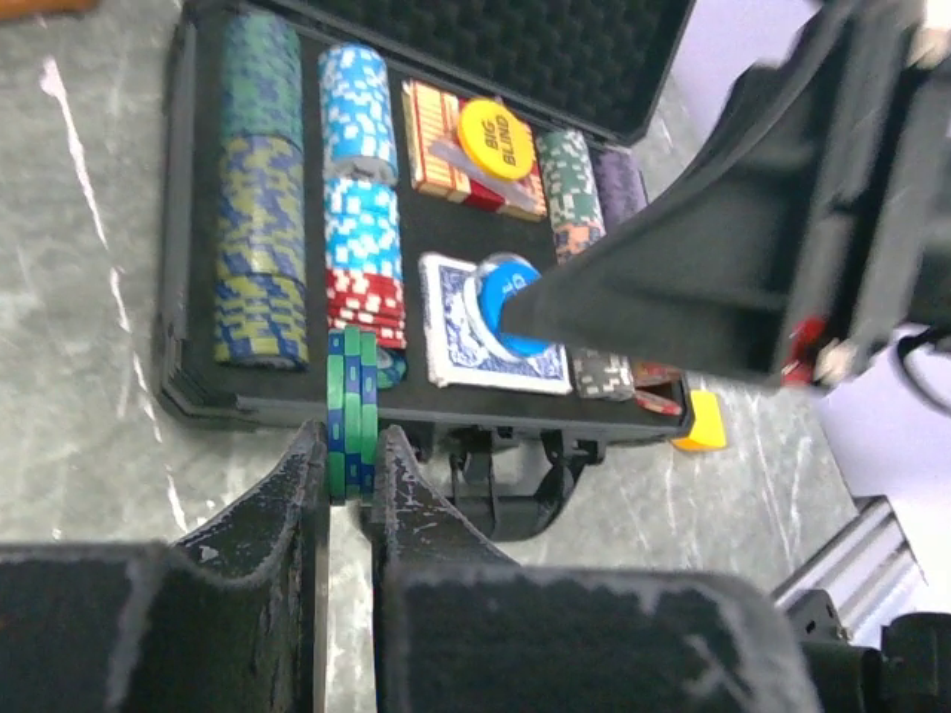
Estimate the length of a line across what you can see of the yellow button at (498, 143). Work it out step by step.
Physical size ≈ 5.0 cm
Opposite edges: (462, 110), (529, 171)
Size in pixels = √((529 - 462)² + (171 - 110)²) = 91 px
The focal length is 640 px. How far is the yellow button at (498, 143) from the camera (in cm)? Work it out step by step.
Distance from the camera = focal length · physical size / size in pixels = 640 · 5.0 / 91 = 35.2 cm
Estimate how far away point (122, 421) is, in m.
0.280
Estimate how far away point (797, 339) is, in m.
0.171
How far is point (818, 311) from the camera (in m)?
0.171
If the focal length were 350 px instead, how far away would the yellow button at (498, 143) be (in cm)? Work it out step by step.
Distance from the camera = focal length · physical size / size in pixels = 350 · 5.0 / 91 = 19.2 cm
